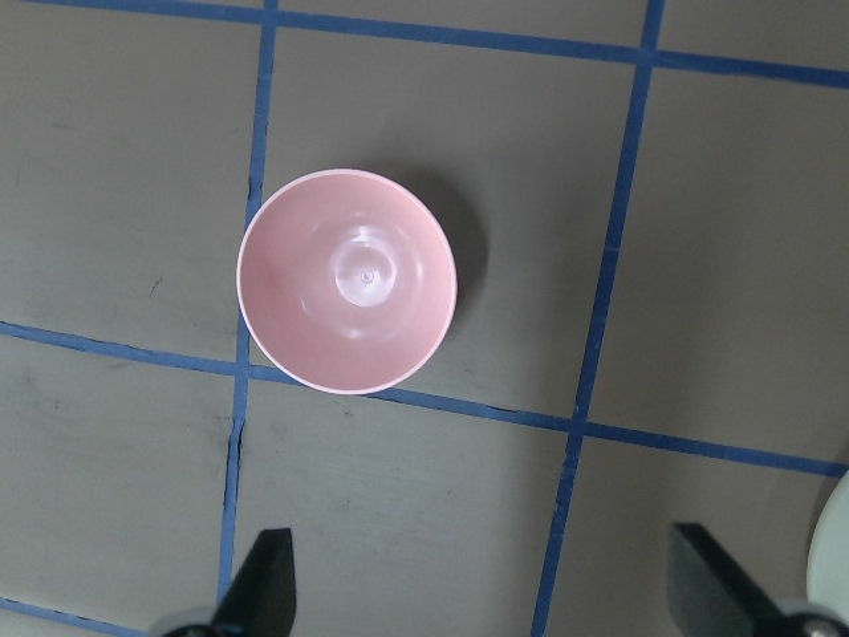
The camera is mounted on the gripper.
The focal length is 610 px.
- the pink bowl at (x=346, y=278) distance along gripper axis (cm): 26.3
- the pink bowl left/right from fingers (cm): left 6.8
